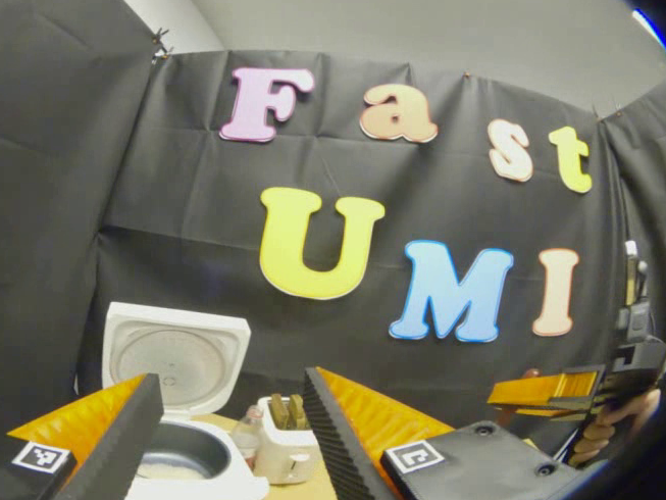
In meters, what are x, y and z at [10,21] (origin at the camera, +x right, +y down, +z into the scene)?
(-0.726, -0.662, 0.293)

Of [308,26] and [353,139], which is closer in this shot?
[353,139]

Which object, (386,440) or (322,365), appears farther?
(322,365)

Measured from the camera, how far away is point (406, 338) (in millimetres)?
942

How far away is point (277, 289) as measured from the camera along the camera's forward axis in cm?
93.1

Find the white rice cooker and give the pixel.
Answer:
(192, 494)

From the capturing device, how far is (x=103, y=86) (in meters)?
0.757

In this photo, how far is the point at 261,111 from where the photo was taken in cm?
102.2

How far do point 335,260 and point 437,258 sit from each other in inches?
12.24

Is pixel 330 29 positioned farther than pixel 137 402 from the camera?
Yes

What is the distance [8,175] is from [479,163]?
1.378 meters

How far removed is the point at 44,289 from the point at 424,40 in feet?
10.572

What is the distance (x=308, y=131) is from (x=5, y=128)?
91.7 cm

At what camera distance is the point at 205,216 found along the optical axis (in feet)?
3.098

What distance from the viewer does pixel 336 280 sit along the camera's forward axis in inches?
37.10

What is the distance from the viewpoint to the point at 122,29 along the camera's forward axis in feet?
2.471

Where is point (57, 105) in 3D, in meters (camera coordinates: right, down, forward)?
(-0.742, -0.472, 0.584)

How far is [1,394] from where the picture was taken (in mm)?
449
